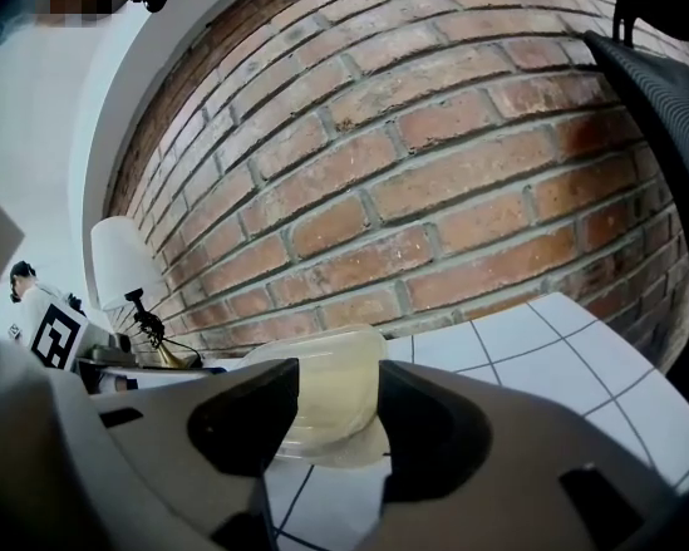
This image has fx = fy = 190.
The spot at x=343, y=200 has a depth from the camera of 8.6 inches.
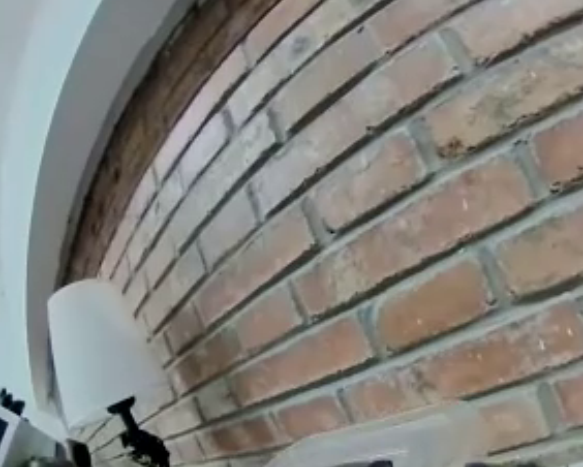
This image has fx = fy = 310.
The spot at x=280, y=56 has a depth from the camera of 14.0 inches.
